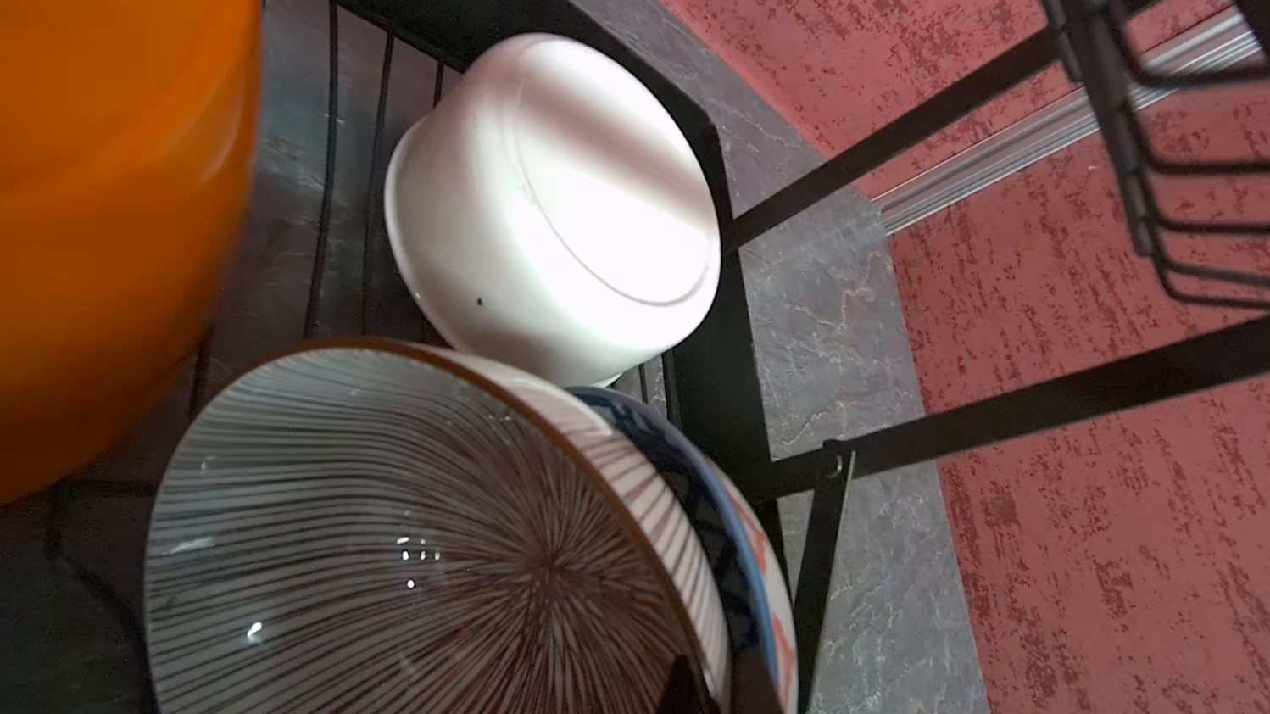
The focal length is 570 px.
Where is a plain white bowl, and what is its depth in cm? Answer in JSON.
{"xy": [556, 209], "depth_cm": 15.7}
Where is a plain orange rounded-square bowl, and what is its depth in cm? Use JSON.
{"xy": [54, 173], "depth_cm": 6.4}
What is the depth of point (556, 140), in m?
0.166
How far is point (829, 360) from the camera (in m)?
0.442
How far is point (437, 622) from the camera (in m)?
0.135
